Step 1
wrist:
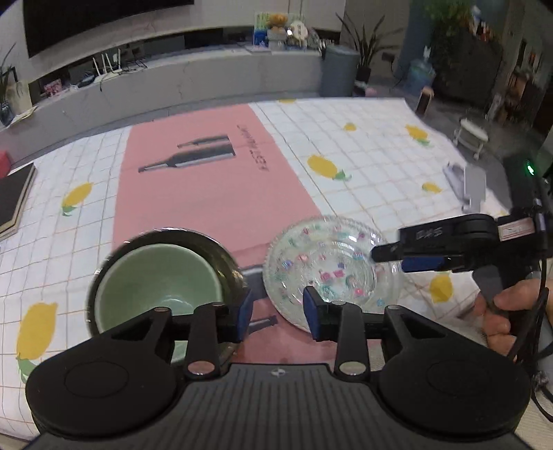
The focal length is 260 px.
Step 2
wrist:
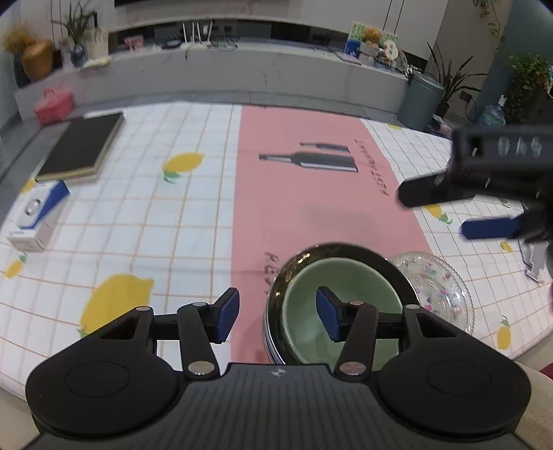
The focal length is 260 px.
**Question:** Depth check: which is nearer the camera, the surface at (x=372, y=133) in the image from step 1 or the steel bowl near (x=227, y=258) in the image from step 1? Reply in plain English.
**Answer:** The nearer to the camera, of the surface at (x=372, y=133) in the image from step 1 and the steel bowl near (x=227, y=258) in the image from step 1, is the steel bowl near (x=227, y=258) in the image from step 1.

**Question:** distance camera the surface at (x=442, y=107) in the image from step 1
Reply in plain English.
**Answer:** As far as I can tell, the surface at (x=442, y=107) in the image from step 1 is 200.0 cm from the camera.

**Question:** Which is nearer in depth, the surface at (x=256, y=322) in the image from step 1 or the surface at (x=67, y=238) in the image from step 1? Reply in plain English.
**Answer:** Between the surface at (x=67, y=238) in the image from step 1 and the surface at (x=256, y=322) in the image from step 1, the nearer to the camera turns out to be the surface at (x=256, y=322) in the image from step 1.

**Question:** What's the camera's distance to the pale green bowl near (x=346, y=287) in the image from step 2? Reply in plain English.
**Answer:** From where the picture was taken, the pale green bowl near (x=346, y=287) in the image from step 2 is about 20.1 cm away.

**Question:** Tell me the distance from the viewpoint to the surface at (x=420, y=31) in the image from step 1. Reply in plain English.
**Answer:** The surface at (x=420, y=31) in the image from step 1 is at a depth of 160.7 cm.

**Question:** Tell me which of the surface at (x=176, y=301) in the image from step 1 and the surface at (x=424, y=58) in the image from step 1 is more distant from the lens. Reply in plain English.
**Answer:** In terms of distance to the camera, between the surface at (x=176, y=301) in the image from step 1 and the surface at (x=424, y=58) in the image from step 1 the larger belongs to the surface at (x=424, y=58) in the image from step 1.

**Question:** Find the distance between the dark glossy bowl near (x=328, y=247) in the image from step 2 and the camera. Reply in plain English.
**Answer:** The dark glossy bowl near (x=328, y=247) in the image from step 2 sits 20.1 cm from the camera.

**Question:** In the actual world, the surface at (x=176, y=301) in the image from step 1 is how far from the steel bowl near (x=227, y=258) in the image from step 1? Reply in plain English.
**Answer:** Going straight from the surface at (x=176, y=301) in the image from step 1 to the steel bowl near (x=227, y=258) in the image from step 1 covers 6.5 cm.

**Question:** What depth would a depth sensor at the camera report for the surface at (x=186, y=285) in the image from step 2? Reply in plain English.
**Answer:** As far as I can tell, the surface at (x=186, y=285) in the image from step 2 is 26.0 cm from the camera.

